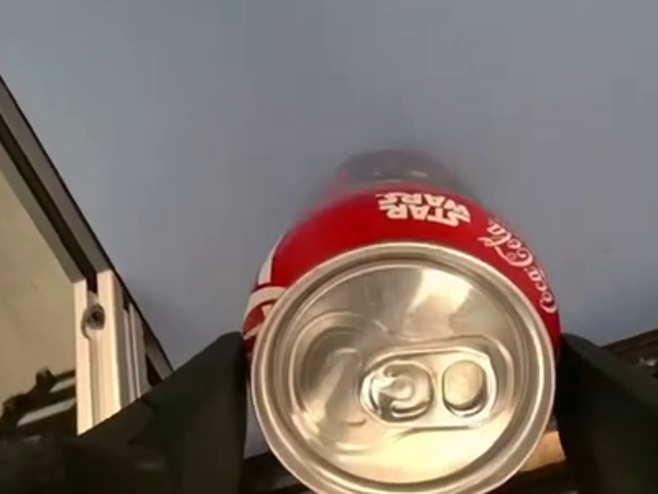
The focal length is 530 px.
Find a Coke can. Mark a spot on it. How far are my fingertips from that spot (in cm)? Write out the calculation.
Where the fingertips would meet: pixel (407, 360), depth: about 10.9 cm
Coke can: pixel (402, 323), depth: about 9.0 cm
Ahead = object depth - fingertip depth = 9.0 - 10.9 = -1.9 cm
Right of the fingertips: about -0.3 cm
Down from the fingertips: about -0.9 cm
Distance = sqrt(ahead^2 + right^2 + down^2) = sqrt((-1.9)^2 + (-0.3)^2 + (-0.9)^2) = 2.1 cm
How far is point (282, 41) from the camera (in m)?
0.17
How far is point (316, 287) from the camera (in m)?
0.09
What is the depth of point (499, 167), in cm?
17.5
